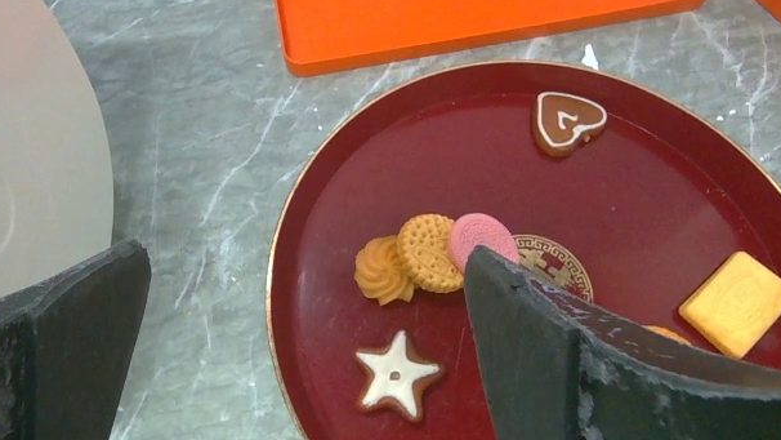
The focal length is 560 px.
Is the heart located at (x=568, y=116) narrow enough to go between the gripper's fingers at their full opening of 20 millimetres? no
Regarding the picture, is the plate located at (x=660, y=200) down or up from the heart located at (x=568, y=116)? down
